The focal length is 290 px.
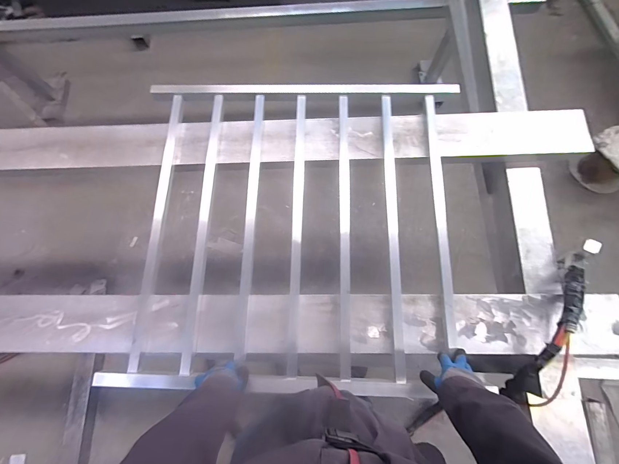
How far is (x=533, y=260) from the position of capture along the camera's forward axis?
0.860 metres

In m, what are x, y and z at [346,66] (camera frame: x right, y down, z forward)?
(0.241, -1.079, 1.872)

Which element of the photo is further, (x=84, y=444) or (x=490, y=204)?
(x=84, y=444)

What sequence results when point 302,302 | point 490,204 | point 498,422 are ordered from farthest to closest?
1. point 490,204
2. point 302,302
3. point 498,422

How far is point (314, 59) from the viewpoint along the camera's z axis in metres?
1.849

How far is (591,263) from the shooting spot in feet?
5.213

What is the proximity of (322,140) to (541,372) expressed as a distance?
0.912 metres

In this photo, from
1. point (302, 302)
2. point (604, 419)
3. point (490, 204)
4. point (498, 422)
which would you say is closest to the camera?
point (498, 422)

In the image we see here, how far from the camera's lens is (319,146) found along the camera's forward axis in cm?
91.2

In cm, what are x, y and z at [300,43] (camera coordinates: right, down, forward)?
(-5.6, -117.9, 179.4)

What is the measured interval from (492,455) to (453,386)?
0.135m

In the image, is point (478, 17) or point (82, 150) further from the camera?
point (478, 17)

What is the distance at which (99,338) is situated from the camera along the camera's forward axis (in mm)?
778

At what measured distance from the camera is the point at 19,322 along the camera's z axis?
793mm

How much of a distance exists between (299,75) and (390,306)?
67.50 inches

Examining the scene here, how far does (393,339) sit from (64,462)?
1691mm

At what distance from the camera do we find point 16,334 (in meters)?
0.799

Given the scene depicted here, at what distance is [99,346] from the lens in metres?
0.770

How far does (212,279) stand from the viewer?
161.0 cm

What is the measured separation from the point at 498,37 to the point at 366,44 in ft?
2.787

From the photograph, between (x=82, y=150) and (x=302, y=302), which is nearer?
(x=302, y=302)

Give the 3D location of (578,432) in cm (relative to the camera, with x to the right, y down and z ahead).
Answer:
(78.4, 58.5, 83.8)

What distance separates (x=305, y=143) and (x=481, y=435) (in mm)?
803
